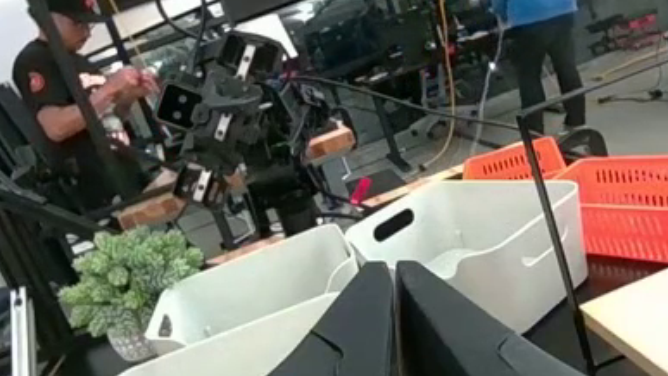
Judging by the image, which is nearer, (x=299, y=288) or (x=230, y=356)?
(x=230, y=356)

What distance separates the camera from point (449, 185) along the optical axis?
63.0 centimetres

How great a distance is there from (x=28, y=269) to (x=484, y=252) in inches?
25.82

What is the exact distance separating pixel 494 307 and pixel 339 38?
4.48 meters

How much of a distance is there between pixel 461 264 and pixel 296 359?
367 mm

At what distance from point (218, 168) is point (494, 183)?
284mm

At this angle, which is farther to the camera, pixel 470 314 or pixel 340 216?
pixel 340 216

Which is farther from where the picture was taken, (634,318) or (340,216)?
(340,216)

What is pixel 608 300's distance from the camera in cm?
35.6

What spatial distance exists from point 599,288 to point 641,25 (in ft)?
16.00

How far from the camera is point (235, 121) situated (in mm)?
583

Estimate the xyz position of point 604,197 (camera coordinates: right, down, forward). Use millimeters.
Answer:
(280, 10, 569)

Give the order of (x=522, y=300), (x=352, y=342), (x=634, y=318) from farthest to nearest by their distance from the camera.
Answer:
(x=522, y=300)
(x=634, y=318)
(x=352, y=342)

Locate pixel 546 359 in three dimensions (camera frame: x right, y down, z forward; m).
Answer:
(0.025, 0.021, 0.066)

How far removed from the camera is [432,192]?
0.64 meters

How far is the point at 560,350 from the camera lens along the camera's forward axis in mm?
402

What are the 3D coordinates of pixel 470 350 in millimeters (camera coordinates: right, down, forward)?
(17, 20, 68)

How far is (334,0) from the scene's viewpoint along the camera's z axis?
4924 mm

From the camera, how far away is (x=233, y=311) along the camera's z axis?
634 mm

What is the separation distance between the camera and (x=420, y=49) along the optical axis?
4.55 meters

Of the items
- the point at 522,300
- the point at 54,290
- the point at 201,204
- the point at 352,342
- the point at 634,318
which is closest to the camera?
the point at 352,342

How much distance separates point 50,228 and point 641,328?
2.641 ft

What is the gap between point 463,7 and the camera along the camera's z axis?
4489mm
